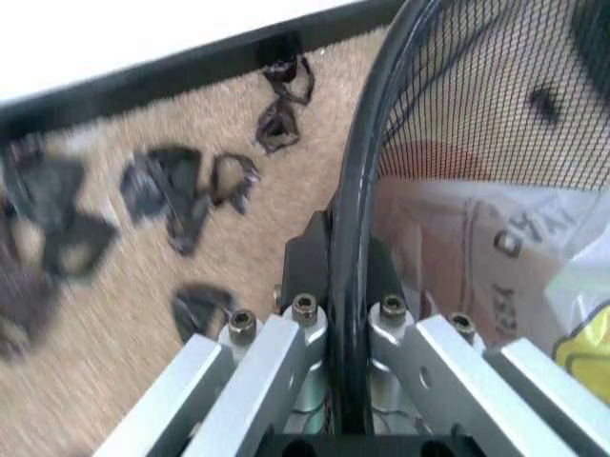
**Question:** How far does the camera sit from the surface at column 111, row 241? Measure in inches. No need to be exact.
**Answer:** 13 in

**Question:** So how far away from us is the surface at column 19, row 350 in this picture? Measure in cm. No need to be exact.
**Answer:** 29 cm

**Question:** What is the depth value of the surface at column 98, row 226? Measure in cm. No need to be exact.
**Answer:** 32 cm

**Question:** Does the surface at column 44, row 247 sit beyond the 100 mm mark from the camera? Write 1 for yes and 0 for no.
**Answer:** 1

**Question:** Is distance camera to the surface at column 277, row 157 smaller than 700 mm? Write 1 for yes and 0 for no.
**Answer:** 1

